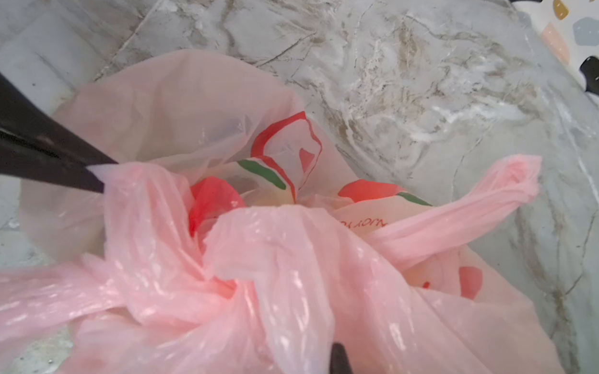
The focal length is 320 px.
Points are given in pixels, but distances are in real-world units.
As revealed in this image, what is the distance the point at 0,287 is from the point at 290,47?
0.288 metres

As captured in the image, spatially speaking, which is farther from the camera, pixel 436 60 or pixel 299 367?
pixel 436 60

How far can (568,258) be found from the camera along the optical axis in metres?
0.270

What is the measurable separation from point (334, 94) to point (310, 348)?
267mm

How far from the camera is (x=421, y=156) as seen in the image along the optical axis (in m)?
0.296

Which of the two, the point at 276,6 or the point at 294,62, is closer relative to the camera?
the point at 294,62

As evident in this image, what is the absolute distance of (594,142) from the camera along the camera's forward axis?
326 millimetres

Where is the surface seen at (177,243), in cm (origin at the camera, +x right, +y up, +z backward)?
(-3.8, -1.7, -10.5)

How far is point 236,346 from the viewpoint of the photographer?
0.088 meters

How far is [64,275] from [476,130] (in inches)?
13.37

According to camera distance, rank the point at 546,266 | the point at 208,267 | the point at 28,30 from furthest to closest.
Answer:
1. the point at 28,30
2. the point at 546,266
3. the point at 208,267

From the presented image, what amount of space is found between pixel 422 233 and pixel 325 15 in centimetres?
30.9

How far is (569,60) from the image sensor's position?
0.393 m

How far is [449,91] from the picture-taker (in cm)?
33.2

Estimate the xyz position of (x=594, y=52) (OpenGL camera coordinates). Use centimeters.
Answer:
(36.7, 15.7, -36.4)

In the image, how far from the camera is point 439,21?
1.228 feet

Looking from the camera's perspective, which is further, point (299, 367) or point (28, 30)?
point (28, 30)

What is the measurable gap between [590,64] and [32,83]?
598 millimetres

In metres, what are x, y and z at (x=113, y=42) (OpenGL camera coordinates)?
(-0.170, 0.125, -0.310)

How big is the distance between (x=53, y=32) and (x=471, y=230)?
373mm

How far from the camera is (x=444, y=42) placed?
361mm

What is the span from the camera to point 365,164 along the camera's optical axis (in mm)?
286

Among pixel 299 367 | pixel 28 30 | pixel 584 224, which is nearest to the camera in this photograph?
pixel 299 367
